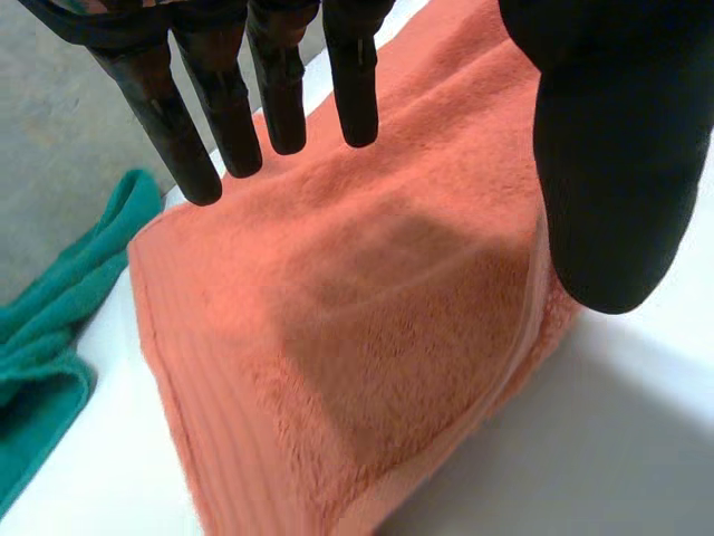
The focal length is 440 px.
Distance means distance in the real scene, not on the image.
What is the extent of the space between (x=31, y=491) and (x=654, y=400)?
0.331 meters

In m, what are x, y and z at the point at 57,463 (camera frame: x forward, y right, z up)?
(0.270, -0.187, -0.120)

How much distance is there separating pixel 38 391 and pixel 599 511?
1.222 ft

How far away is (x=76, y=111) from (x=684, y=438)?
0.669m

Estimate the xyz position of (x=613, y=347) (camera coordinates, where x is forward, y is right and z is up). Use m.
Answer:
(0.129, 0.076, -0.023)

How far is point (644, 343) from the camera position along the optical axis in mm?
126

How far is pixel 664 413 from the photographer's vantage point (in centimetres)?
11.3

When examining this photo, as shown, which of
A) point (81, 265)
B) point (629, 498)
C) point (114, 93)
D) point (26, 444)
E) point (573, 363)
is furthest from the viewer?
point (114, 93)

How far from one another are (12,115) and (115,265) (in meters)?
0.244

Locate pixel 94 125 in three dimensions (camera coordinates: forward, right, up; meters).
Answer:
(0.564, -0.343, 0.190)

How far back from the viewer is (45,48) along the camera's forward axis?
516 mm

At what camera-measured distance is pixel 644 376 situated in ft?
0.396

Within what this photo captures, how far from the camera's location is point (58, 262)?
0.580 metres

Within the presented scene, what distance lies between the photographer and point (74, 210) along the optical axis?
0.586m

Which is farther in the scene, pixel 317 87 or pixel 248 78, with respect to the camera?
pixel 248 78

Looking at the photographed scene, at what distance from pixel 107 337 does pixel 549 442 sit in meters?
0.357

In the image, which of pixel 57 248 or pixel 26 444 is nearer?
pixel 26 444

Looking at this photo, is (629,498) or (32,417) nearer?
(629,498)

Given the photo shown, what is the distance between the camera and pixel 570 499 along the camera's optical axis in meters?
0.111

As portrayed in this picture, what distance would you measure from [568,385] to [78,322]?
0.445m

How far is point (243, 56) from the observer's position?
24.24 inches

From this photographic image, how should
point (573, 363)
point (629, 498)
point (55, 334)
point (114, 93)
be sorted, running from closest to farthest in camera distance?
1. point (629, 498)
2. point (573, 363)
3. point (55, 334)
4. point (114, 93)

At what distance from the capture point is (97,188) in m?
0.590
